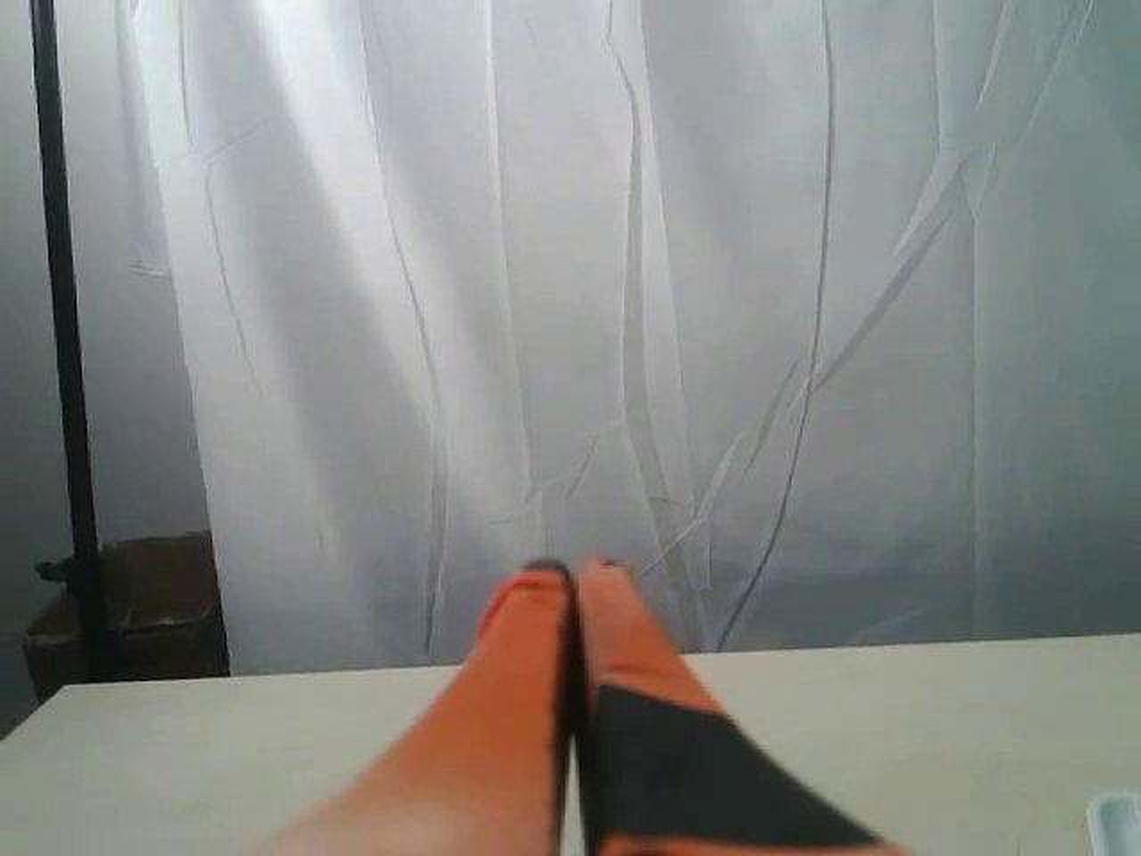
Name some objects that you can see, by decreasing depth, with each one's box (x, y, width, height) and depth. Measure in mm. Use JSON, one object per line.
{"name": "brown cardboard box", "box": [23, 533, 205, 168], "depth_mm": 847}
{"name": "white curtain", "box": [121, 0, 1020, 672], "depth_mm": 775}
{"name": "black metal pole", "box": [30, 0, 86, 681], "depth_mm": 775}

